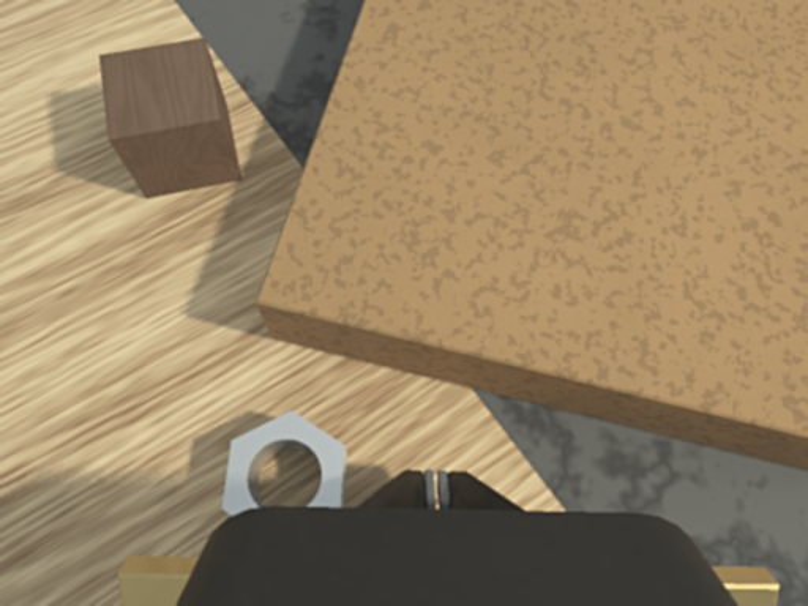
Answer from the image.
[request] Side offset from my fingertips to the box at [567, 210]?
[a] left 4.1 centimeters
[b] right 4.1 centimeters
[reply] [b] right 4.1 centimeters
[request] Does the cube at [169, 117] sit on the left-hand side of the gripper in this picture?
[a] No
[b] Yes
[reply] [b] Yes
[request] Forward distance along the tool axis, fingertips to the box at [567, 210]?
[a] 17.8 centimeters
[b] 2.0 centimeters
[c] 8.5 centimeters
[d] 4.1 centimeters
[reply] [d] 4.1 centimeters
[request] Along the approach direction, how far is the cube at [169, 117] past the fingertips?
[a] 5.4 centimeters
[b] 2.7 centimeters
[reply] [a] 5.4 centimeters
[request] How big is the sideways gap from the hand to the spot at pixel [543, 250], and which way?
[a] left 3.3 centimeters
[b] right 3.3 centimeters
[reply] [b] right 3.3 centimeters
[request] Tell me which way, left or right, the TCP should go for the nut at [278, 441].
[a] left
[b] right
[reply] [a] left
